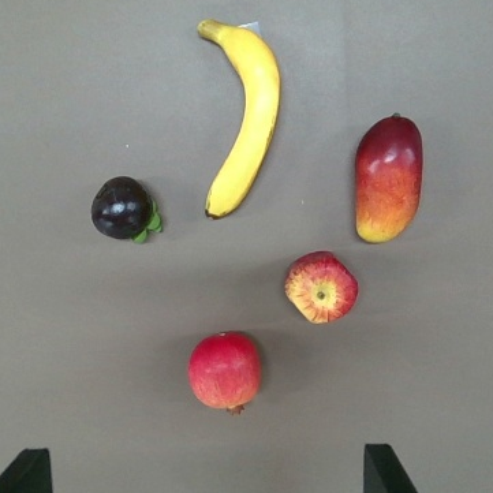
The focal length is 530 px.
**Question:** Could you work out how far sideways the hand must move to line up with the dark round fruit @ <123, 204> (cm)?
**Answer:** 10.7 centimetres left.

**Question:** Hey, is the banana within 98 centimetres of your fingertips right now?
**Answer:** Yes.

**Question:** is the apple @ <320, 286> on the gripper's right side
**Answer:** Yes.

**Question:** Would the jaws have to travel up or down in the wrist-cam image to be aimed directly at the red-and-yellow mango-like fruit @ <391, 146>?
**Answer:** Up.

**Question:** How far in the gripper's pointing direction does the red-and-yellow mango-like fruit @ <391, 146> lie beyond the fingertips (cm)?
**Answer:** 32.9 centimetres.

**Question:** What lateral correction lines the TCP up with the red-and-yellow mango-like fruit @ <391, 146> (cm)?
**Answer:** 14.3 centimetres right.

**Question:** How much further along its pointing direction must the tool tip go to reach the level of the dark round fruit @ <123, 204> (cm)?
**Answer:** 35.3 centimetres.

